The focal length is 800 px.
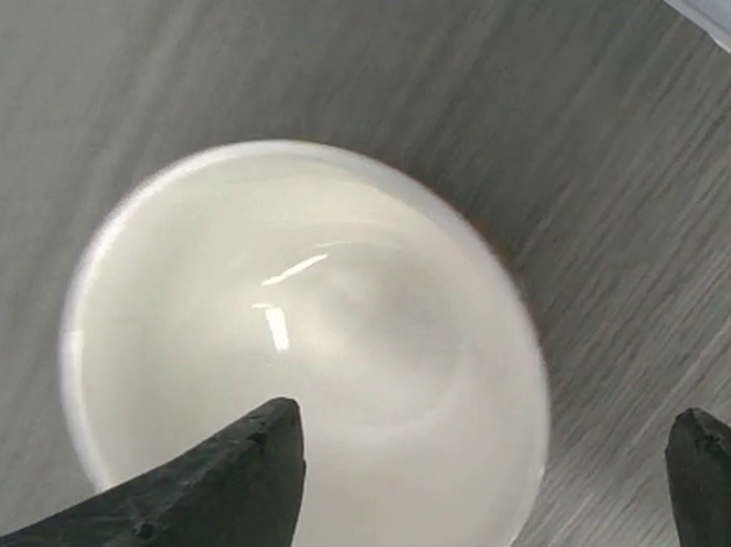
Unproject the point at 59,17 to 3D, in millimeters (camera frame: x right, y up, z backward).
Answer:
(-88, 75, -257)

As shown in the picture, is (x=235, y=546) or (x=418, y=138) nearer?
(x=235, y=546)

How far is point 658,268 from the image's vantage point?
20.6cm

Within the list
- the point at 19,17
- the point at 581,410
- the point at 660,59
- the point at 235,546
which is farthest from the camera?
the point at 19,17

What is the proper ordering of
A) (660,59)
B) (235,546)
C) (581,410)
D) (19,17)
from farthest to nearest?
1. (19,17)
2. (581,410)
3. (660,59)
4. (235,546)

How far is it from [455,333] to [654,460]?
6.9 cm

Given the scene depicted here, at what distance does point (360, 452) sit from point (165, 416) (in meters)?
0.053

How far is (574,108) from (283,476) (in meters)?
0.126

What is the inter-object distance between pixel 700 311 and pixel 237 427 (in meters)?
0.133

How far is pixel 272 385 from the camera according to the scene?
22.7 cm

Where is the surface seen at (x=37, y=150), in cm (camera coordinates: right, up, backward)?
(-9.9, 3.7, -26.8)

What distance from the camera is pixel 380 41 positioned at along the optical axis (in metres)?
0.224

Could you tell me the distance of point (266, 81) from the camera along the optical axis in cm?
23.7

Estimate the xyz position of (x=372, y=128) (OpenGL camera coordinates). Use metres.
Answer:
(0.003, 0.040, -0.228)

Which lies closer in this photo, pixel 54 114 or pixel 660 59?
pixel 660 59

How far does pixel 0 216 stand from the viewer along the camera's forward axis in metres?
0.278

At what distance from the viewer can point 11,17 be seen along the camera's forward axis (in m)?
0.263

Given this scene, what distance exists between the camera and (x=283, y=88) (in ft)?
0.774

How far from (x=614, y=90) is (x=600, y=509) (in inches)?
4.71

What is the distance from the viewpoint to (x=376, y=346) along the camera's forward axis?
0.222 m

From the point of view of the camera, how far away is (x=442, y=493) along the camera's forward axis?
198 millimetres

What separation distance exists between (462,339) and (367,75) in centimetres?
7.8

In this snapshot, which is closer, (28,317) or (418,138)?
(418,138)
